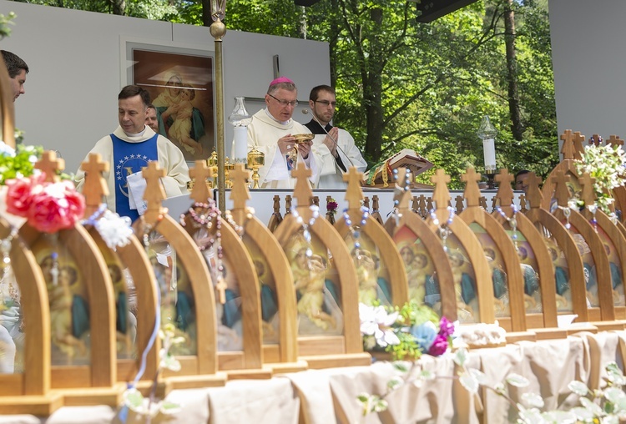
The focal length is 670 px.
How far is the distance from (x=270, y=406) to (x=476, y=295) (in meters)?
0.78

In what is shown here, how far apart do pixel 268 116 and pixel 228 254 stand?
4536 mm

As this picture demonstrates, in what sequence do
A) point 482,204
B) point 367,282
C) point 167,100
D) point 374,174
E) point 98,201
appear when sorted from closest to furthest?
point 98,201, point 367,282, point 482,204, point 374,174, point 167,100

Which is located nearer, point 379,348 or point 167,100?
point 379,348

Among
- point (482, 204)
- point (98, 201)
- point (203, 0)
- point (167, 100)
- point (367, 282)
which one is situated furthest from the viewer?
point (203, 0)

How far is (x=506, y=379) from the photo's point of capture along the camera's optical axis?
1990 mm

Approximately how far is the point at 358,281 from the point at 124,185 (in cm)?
313

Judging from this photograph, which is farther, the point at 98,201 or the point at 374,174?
the point at 374,174

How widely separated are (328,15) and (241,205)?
12392mm

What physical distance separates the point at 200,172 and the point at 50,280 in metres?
0.47

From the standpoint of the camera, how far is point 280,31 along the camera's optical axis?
12984 mm

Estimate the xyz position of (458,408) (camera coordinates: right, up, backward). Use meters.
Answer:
(0.42, -0.57, -1.95)

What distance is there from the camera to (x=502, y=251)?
7.12 feet

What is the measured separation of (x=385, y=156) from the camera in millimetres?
14680

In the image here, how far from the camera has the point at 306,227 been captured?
6.31 ft

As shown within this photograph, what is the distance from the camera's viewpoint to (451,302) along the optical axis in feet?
6.73

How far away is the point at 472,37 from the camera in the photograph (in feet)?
51.2

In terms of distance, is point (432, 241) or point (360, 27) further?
point (360, 27)

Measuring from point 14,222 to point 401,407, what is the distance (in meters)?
1.10

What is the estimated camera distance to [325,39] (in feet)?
46.2

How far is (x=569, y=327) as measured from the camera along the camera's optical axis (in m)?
2.25

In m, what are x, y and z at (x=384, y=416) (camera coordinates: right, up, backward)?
(0.20, -0.56, -1.84)

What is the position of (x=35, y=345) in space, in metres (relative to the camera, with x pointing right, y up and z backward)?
(-0.62, -0.30, -1.51)
